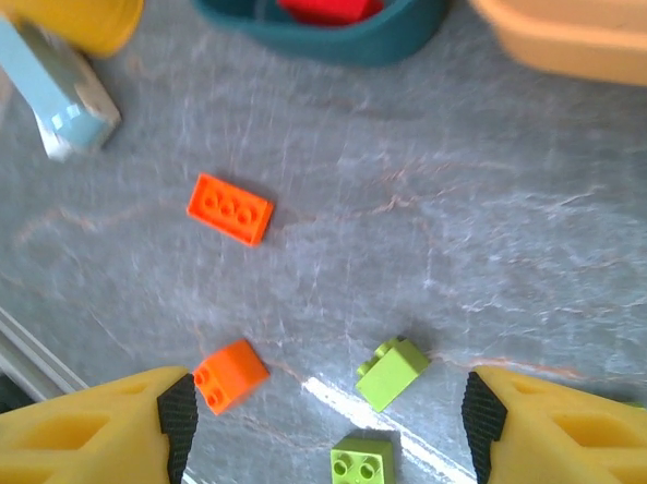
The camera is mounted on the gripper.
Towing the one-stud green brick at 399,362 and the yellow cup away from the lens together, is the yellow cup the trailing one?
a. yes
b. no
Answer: b. no
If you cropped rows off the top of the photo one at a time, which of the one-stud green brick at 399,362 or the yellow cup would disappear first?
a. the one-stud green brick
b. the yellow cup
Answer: b. the yellow cup
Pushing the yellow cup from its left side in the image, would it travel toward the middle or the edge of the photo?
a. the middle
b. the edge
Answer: a. the middle
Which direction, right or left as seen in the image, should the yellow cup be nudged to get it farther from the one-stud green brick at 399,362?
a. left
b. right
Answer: a. left
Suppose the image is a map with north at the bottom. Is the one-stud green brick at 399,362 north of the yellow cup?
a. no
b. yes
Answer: b. yes
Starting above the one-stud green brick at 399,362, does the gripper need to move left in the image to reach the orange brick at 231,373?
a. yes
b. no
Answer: a. yes
